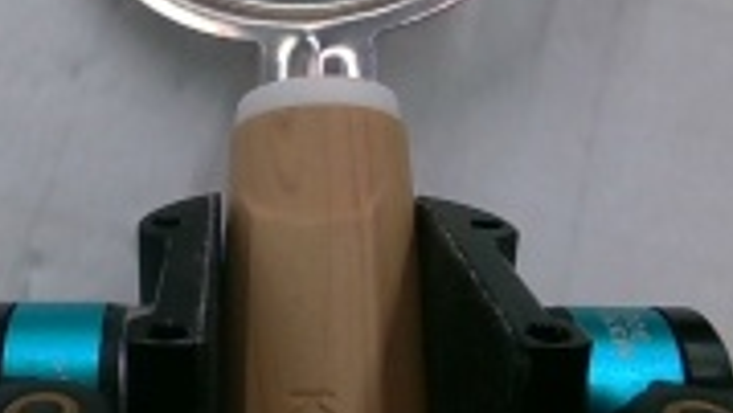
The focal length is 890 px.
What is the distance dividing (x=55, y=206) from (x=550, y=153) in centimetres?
7.1

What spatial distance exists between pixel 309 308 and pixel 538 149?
0.060m

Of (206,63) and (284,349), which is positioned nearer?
(284,349)

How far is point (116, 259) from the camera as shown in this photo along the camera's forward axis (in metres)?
0.116

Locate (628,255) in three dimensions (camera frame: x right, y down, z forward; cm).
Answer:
(3.6, 0.7, 13.0)

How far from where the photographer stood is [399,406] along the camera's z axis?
0.084 meters

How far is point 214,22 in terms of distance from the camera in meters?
0.106

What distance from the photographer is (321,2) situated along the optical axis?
0.352ft

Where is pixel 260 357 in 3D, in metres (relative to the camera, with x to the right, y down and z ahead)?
(-0.010, 0.014, 0.083)

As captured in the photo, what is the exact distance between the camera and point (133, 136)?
0.402 ft

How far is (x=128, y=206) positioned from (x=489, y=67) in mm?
57

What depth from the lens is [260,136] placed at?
0.093m

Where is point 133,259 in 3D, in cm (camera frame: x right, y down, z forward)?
(-3.2, 0.7, 11.7)

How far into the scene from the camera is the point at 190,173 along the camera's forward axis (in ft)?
0.401

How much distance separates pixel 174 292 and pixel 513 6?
85 mm

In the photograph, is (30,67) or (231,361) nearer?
(231,361)

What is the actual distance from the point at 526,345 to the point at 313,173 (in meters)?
0.030

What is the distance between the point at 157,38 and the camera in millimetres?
127

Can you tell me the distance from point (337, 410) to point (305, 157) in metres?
0.026

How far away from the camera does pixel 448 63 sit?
135 mm

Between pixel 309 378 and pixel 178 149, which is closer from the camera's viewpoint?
pixel 309 378
